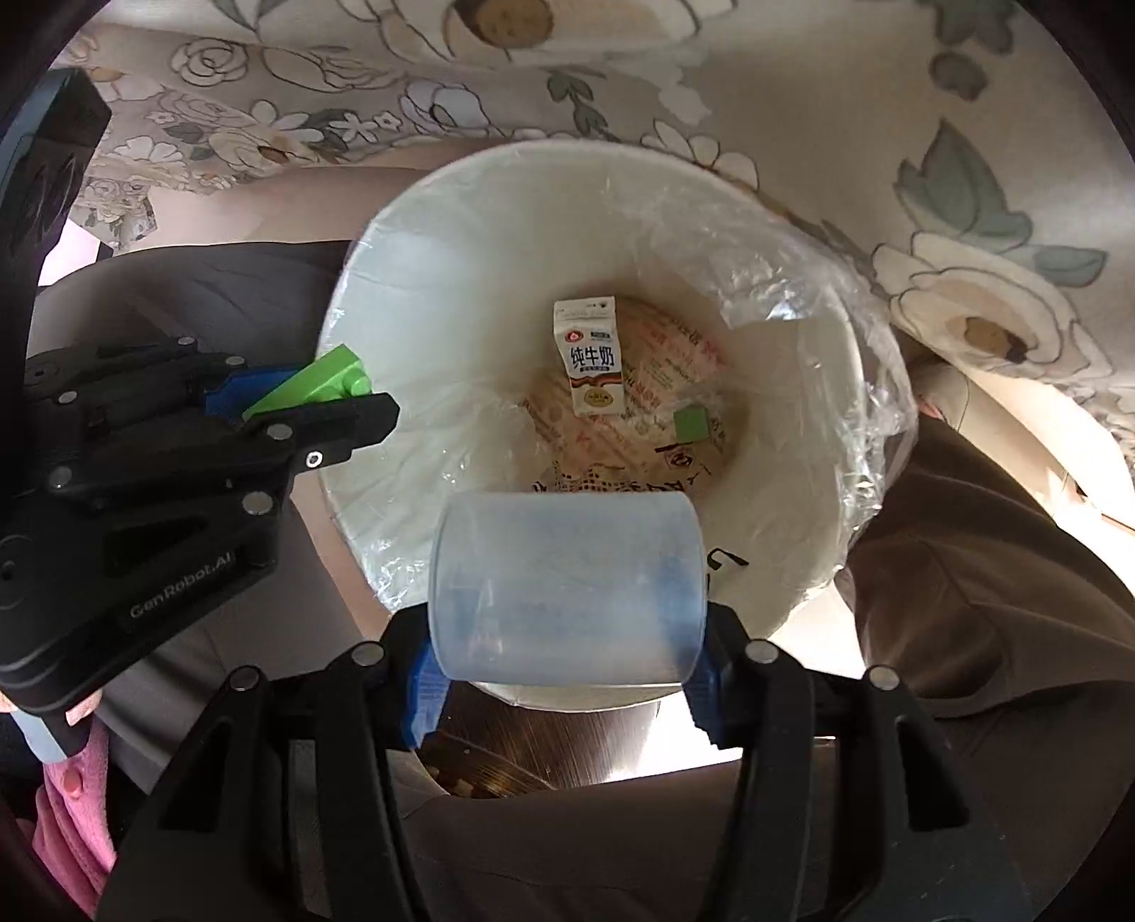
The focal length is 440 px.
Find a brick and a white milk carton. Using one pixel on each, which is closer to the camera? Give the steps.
Brick: pixel (313, 387), depth ≈ 11.8 cm
White milk carton: pixel (589, 359), depth ≈ 34.7 cm
Compare the depths: 11.8 < 34.7
Closer to the camera: brick
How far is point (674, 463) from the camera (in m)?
0.391
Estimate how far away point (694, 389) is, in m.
0.394
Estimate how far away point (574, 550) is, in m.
0.092
